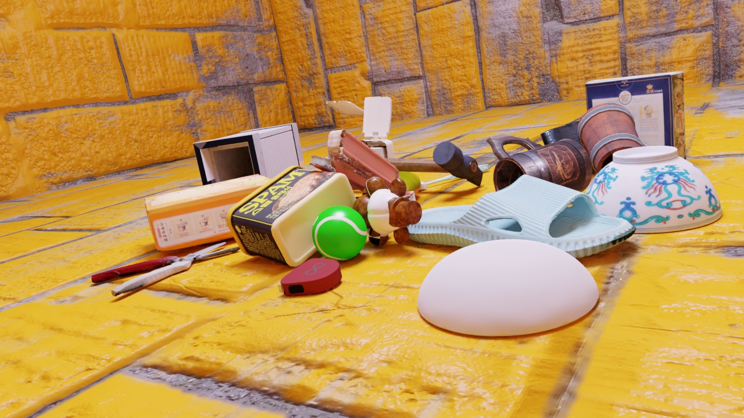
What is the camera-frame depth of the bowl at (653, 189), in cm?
60.6
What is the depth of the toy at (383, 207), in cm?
65.0
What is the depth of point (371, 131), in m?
1.04
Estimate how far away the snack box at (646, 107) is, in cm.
85.4
